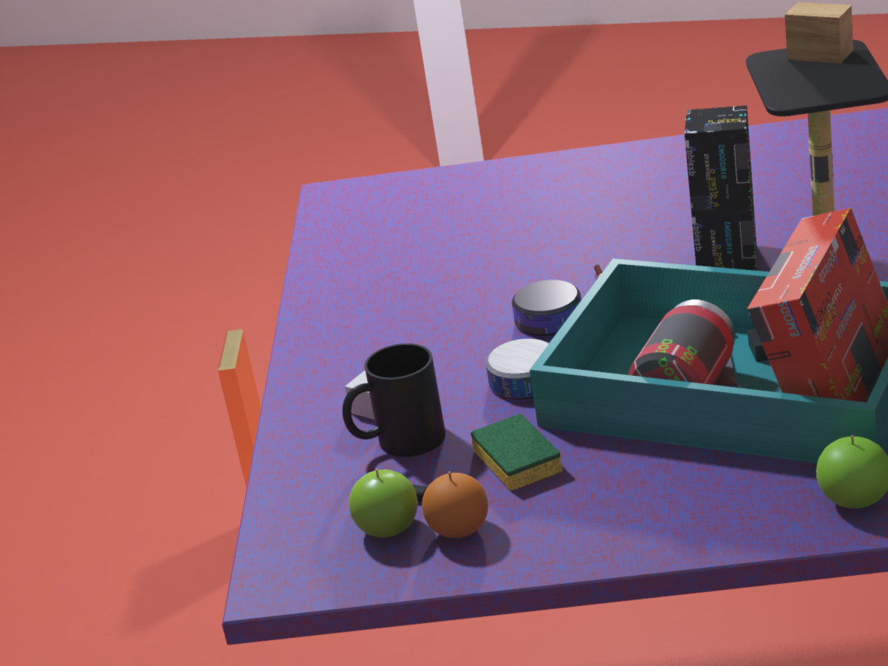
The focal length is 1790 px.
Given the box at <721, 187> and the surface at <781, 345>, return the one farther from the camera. the box at <721, 187>
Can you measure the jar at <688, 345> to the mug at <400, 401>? 0.32 metres
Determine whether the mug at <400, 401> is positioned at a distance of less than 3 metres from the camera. yes
